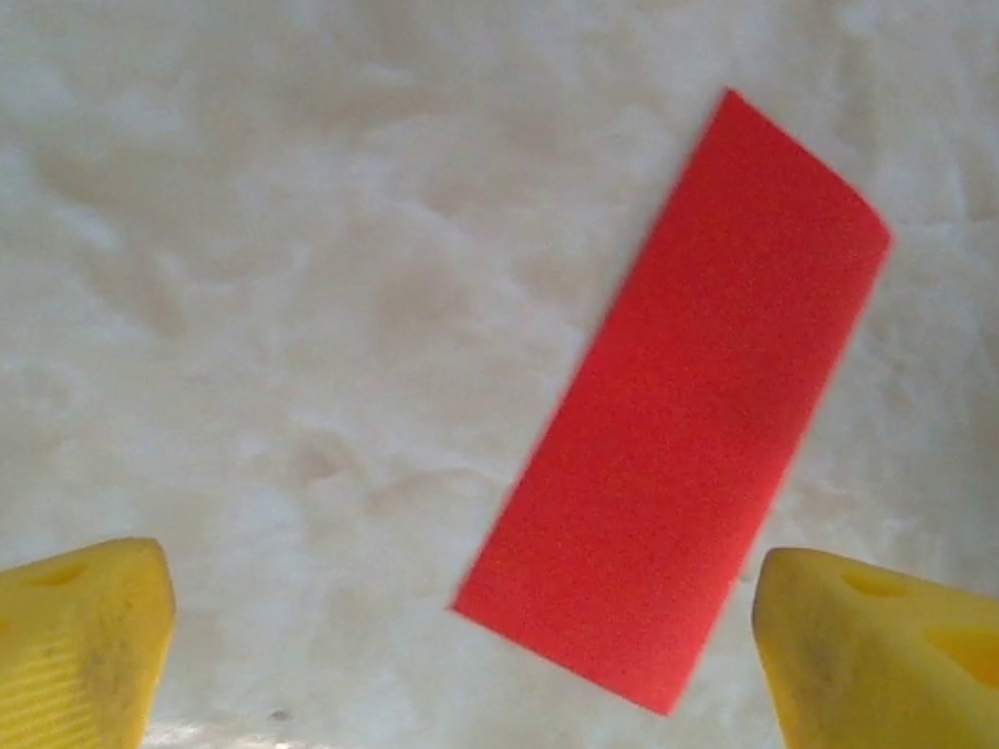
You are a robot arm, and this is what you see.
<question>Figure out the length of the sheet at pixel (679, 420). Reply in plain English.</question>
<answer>close to 7.9 inches</answer>
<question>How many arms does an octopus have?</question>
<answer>Eight arms</answer>
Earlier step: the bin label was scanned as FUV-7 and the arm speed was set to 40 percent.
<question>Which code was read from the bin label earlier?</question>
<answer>The bin label was scanned as FUV-7.</answer>
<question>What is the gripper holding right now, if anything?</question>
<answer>Nothing, its fingers are apart</answer>
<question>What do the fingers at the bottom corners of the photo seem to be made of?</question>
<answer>Plastic, by the look of it</answer>
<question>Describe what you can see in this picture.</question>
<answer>A flat red strip that looks like paper lies at an angle on a pale, marbled surface, with two yellow gripper fingers at the bottom corners.</answer>
